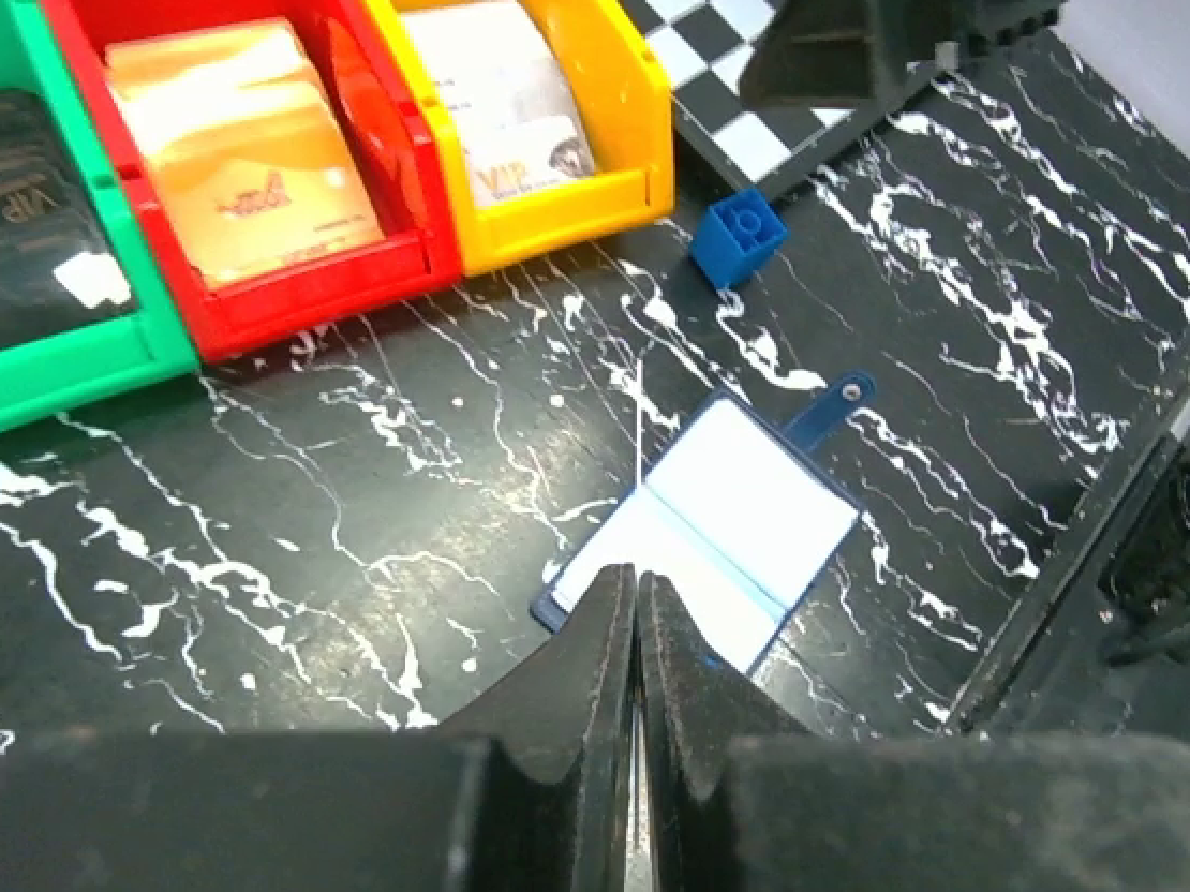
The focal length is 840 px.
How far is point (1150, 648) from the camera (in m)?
0.474
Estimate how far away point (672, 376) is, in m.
0.446
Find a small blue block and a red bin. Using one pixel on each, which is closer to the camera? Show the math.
Small blue block: at (740, 232), depth ≈ 43.8 cm
Red bin: at (97, 7), depth ≈ 36.9 cm
Compare the depths: 36.9 < 43.8
Answer: red bin
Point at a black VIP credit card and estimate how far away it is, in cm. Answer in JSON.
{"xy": [50, 277], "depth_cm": 35.3}
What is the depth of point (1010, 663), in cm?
45.5
